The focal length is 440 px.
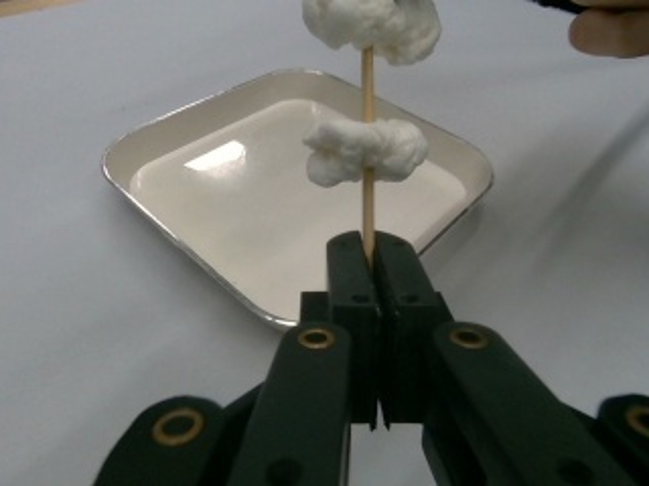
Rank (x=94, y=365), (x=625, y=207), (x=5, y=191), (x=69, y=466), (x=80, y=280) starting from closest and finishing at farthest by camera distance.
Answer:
(x=69, y=466) → (x=94, y=365) → (x=80, y=280) → (x=5, y=191) → (x=625, y=207)

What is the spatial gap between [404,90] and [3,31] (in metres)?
0.300

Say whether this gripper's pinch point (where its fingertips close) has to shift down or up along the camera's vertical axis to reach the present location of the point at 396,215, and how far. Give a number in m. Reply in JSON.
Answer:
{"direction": "up", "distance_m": 0.021}

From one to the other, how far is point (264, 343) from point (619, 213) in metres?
0.202

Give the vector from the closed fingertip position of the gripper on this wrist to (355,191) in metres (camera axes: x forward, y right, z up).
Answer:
(0.114, 0.008, 0.034)

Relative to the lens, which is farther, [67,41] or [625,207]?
[67,41]

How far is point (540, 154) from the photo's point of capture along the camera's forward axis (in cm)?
27.0

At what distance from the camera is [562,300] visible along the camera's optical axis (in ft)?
0.632

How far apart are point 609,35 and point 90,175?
0.758 ft

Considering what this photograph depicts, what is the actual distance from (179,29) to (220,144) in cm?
16.6

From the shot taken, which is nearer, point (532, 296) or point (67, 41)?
point (532, 296)

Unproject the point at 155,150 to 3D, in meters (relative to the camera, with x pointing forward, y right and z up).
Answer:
(0.228, -0.088, 0.048)

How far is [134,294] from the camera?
0.175 metres

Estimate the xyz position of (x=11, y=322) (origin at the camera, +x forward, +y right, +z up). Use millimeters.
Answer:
(162, -117, -30)

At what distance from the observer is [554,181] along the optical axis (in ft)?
0.828

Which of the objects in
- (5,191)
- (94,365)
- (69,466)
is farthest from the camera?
(5,191)

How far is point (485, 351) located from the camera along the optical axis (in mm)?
66

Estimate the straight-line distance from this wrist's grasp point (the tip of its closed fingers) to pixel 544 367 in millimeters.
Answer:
103

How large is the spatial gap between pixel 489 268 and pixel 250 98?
167 millimetres

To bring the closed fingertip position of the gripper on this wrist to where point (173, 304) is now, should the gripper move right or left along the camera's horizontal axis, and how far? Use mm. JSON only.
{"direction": "left", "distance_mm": 68}

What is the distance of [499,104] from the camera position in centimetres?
30.9

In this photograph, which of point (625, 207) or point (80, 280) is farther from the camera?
point (625, 207)

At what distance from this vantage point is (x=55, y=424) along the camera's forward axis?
0.139 meters

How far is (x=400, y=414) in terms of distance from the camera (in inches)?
3.01

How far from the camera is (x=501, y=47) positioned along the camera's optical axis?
379 millimetres

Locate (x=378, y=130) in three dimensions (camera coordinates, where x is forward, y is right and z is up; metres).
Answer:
(0.105, 0.013, 0.027)

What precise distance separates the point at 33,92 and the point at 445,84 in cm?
27.6
